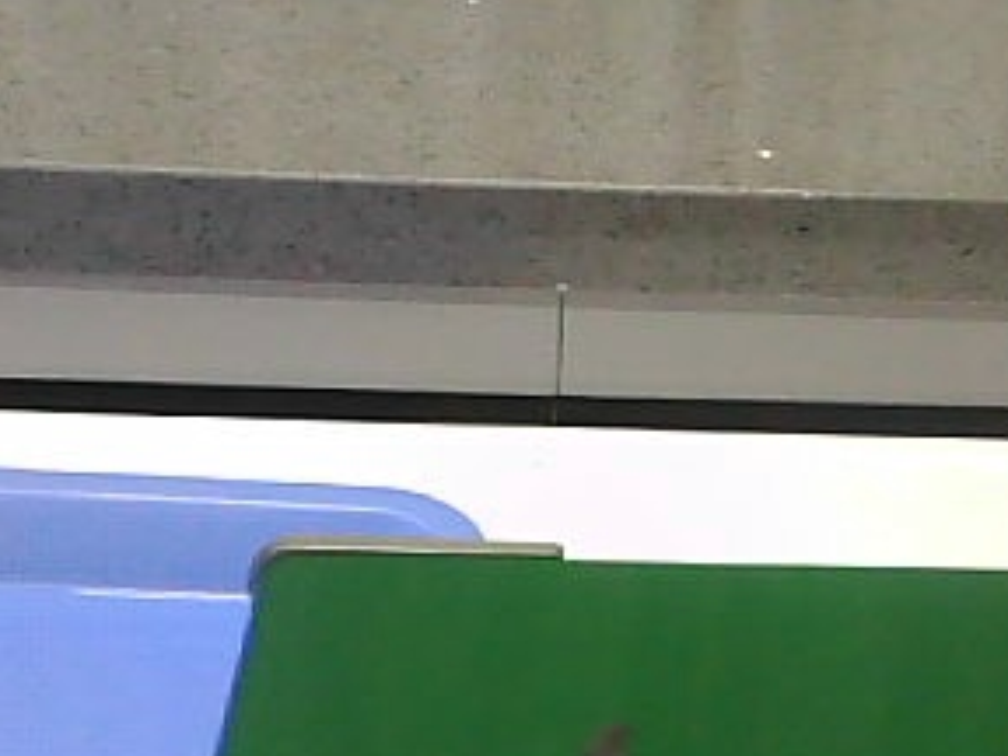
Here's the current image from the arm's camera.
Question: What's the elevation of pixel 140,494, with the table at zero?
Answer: It's 3.1 cm up.

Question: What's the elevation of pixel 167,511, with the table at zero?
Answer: It's 2.8 cm up.

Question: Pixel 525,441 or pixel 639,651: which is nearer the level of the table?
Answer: Pixel 525,441 is lower.

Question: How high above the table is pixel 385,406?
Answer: It's 0.0 cm up.

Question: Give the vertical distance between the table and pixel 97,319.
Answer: Its height is 3.4 cm.

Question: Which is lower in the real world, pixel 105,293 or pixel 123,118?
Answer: Pixel 105,293 is lower.

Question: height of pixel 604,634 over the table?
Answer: It's 6.7 cm up.

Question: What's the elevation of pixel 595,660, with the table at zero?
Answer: Its height is 6.6 cm.

